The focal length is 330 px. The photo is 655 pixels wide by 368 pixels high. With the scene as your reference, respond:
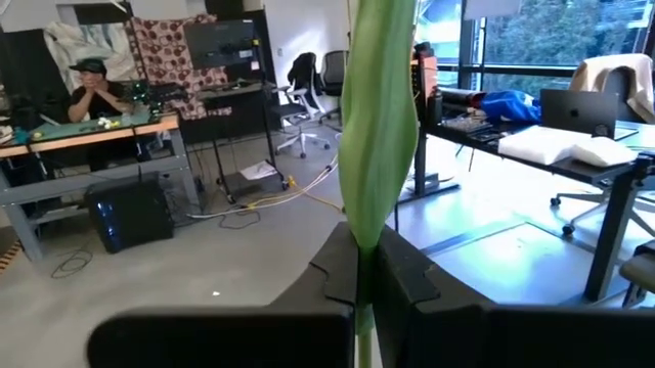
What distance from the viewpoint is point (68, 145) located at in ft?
6.996

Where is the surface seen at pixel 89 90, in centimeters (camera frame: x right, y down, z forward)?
(-183.7, -70.3, 255.8)

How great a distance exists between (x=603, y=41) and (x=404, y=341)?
3.193 metres

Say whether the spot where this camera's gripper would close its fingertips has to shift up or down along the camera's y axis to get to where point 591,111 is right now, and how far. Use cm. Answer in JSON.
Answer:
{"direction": "up", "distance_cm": 31.2}

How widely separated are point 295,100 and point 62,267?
2615 millimetres

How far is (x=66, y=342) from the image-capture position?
5.354ft

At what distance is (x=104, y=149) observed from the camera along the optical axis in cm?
238.8

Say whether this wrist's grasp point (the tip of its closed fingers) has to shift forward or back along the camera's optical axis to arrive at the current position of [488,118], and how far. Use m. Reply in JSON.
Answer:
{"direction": "forward", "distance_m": 1.690}

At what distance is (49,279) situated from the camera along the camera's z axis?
2.123m

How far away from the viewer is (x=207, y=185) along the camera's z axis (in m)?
3.312

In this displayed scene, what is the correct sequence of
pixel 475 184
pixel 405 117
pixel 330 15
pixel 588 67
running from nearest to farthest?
pixel 405 117 → pixel 588 67 → pixel 475 184 → pixel 330 15

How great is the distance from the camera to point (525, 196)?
2.496m

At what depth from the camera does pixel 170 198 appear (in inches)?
101.36

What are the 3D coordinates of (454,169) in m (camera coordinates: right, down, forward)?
(1.194, -0.109, 3.078)

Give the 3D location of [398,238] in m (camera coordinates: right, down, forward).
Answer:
(0.020, 0.016, 0.090)

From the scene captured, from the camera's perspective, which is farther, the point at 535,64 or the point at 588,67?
the point at 535,64

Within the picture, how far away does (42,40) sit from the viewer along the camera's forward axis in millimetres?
3292

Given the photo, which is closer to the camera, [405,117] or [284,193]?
[405,117]

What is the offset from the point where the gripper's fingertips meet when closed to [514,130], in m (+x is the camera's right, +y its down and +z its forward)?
(0.894, -0.262, 1.480)

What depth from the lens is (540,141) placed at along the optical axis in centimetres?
131.2

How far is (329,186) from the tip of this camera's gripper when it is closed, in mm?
2946

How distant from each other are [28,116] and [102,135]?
66.1 centimetres

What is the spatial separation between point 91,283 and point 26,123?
1.261 m

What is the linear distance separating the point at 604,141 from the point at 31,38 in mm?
4549

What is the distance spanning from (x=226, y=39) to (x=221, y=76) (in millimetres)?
442

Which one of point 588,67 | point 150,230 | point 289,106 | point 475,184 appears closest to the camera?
point 588,67

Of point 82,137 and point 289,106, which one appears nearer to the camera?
point 82,137
